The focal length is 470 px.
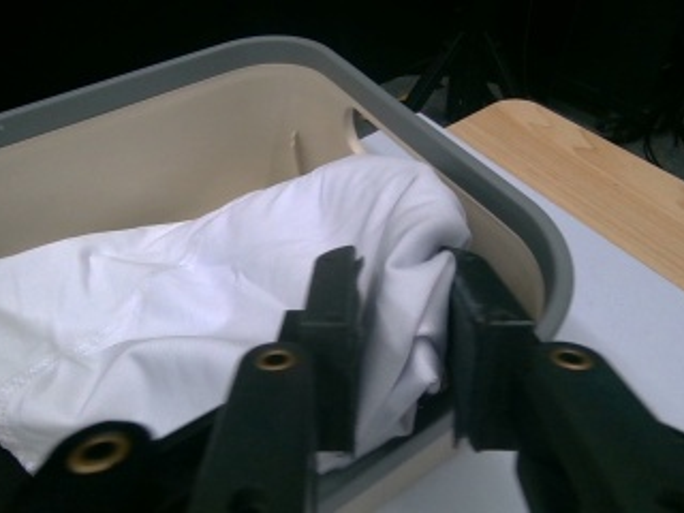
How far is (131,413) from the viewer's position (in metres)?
0.130

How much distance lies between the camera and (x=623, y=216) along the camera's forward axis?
0.269m

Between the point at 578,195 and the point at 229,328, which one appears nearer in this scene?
the point at 229,328

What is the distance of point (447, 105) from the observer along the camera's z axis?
1362 mm

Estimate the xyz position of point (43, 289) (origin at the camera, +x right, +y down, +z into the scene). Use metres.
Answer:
(-0.115, 0.013, 0.183)

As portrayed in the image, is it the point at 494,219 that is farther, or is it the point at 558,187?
the point at 558,187

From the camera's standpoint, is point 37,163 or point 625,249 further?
point 625,249

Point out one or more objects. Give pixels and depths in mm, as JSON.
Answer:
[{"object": "white cloth", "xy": [174, 298], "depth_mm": 178}]

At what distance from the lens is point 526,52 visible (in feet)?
3.982

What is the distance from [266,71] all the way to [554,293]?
172mm

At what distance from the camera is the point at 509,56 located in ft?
4.030

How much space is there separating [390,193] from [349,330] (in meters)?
0.075

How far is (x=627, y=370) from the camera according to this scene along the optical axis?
0.621ft

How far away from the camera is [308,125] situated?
235 millimetres

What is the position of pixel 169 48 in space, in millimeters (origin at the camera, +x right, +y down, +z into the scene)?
(-354, -430, 965)

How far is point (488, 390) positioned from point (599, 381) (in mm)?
18

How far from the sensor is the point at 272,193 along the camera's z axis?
0.617 feet

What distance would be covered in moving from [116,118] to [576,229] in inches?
9.10
